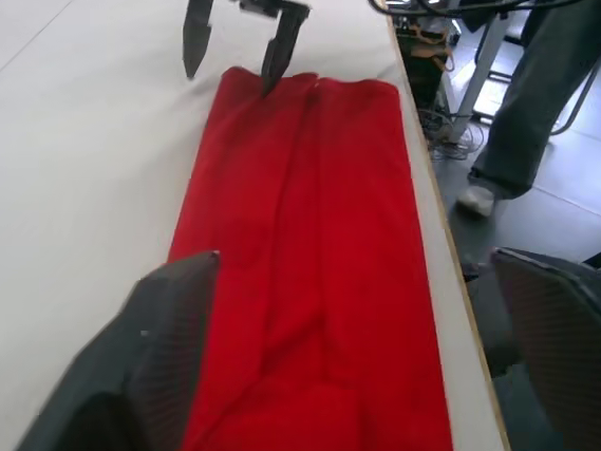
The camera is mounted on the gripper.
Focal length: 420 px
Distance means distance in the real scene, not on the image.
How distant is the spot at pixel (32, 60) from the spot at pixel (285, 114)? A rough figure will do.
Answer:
Around 0.28 m.
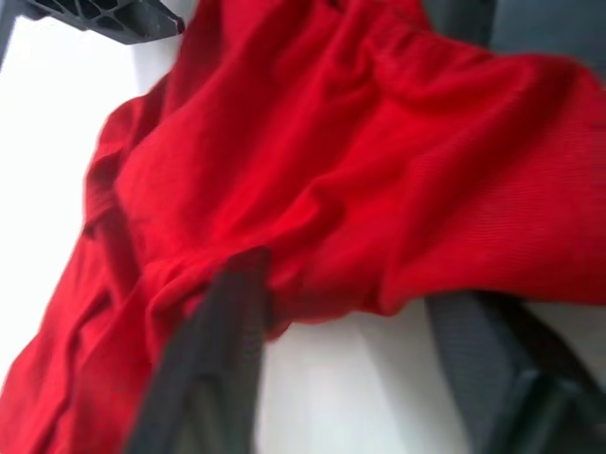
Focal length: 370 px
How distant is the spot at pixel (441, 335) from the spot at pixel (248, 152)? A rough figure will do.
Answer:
Around 0.08 m.
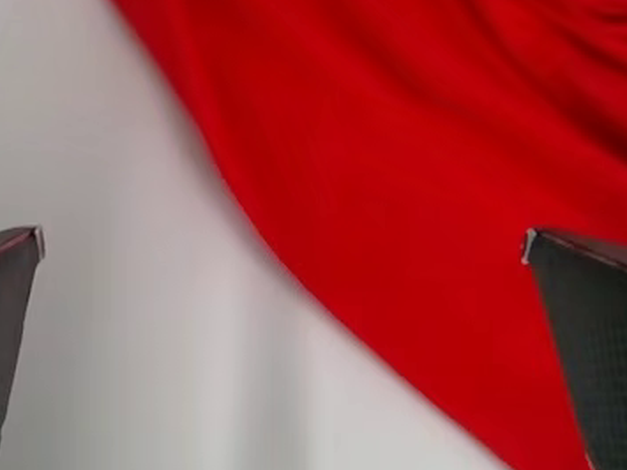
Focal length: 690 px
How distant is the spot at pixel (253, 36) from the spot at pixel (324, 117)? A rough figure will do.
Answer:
Around 0.03 m.
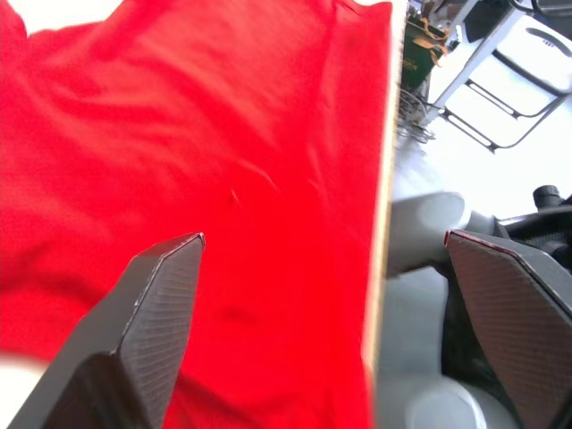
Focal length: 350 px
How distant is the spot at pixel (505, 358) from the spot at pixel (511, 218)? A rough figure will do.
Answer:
Around 0.44 m.
